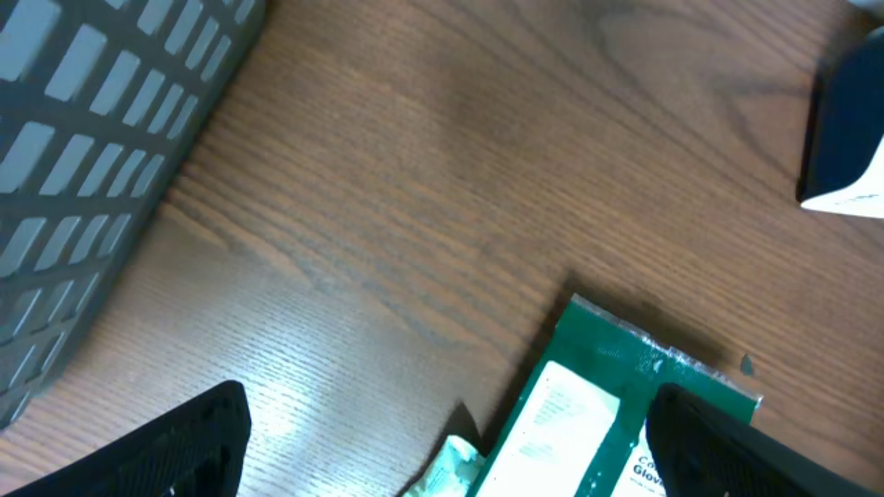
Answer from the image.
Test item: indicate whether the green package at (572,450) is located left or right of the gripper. right
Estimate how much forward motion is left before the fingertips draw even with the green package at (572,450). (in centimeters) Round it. about 12 cm
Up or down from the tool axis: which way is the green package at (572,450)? down
